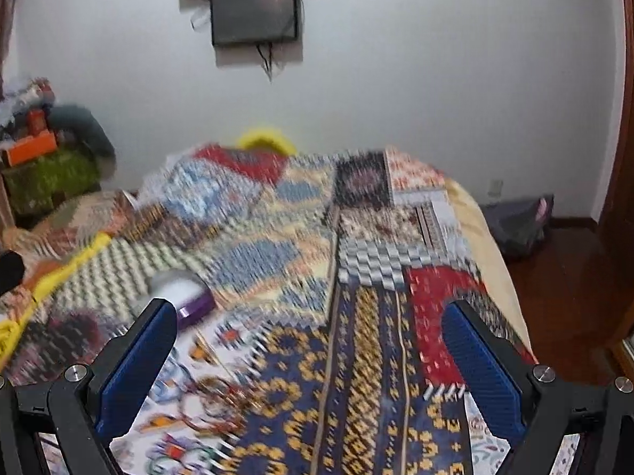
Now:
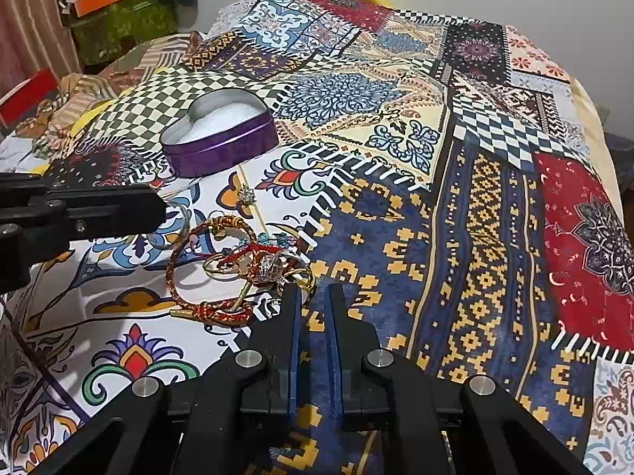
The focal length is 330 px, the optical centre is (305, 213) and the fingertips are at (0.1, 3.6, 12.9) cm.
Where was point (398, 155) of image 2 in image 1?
[300, 305]
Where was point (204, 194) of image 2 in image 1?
[181, 353]
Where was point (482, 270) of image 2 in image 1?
[364, 365]
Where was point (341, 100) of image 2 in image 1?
[255, 265]
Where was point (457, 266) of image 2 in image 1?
[345, 367]
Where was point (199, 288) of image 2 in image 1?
[198, 410]
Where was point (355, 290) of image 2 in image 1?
[286, 393]
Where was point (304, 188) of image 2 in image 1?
[244, 341]
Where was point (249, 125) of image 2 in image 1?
[196, 299]
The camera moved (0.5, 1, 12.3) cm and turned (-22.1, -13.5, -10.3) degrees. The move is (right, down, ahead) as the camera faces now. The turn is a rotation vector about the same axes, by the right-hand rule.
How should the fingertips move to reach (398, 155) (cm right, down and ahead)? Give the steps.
In image 1: (300, 305)
Lens distortion: too large to triangulate
Depth by eye ~ 22.9 cm
Right of the camera ~ 6.7 cm
Down from the camera ~ -4.2 cm
From the fingertips = (right, down, depth) - fingertips = (6.7, -4.2, 22.9) - (0.1, 3.6, 12.9) = (6.6, -7.8, 10.0) cm
Between the fingers? no
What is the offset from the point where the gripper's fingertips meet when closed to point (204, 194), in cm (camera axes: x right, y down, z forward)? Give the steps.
In image 1: (181, 353)
Lens distortion: too large to triangulate
Depth by eye ~ 20.4 cm
Right of the camera ~ -6.5 cm
Down from the camera ~ -1.3 cm
From the fingertips = (right, down, depth) - fingertips = (-6.5, -1.3, 20.4) - (0.1, 3.6, 12.9) = (-6.6, -4.9, 7.5) cm
Between the fingers? no
